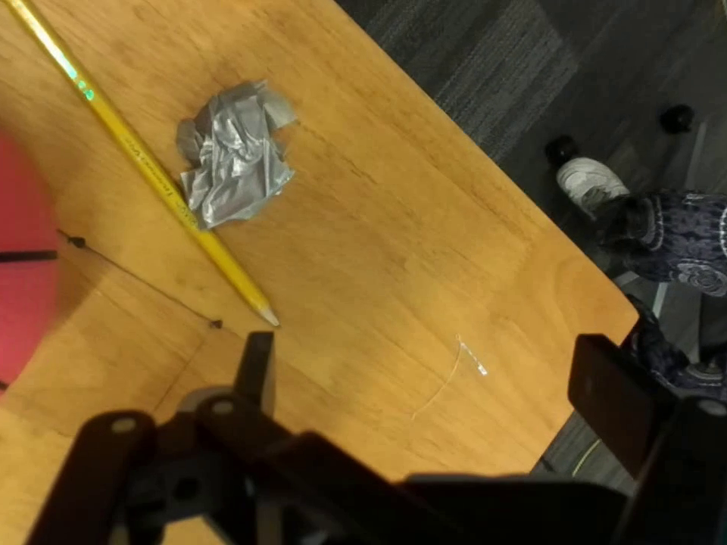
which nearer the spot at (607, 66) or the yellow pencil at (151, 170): yellow pencil at (151, 170)
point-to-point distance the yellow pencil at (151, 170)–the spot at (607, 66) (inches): 56
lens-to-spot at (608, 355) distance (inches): 6
